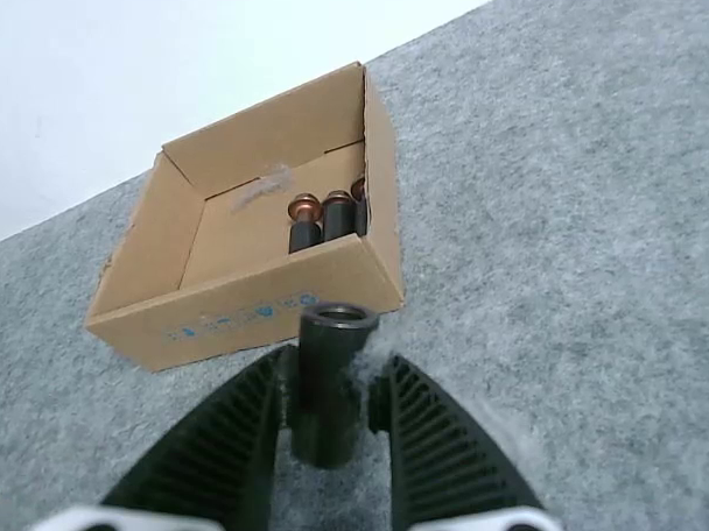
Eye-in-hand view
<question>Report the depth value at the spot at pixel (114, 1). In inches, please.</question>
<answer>Approximately 14.8 in.</answer>
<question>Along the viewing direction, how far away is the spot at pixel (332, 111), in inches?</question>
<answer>Approximately 13.2 in.</answer>
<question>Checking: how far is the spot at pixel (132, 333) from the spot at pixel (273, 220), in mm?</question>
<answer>Approximately 110 mm.</answer>
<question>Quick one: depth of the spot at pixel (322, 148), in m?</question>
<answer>Approximately 0.355 m.</answer>
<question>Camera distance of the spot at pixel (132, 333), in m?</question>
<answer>Approximately 0.259 m.</answer>
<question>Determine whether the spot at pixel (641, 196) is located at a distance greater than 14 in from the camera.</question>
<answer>No.</answer>
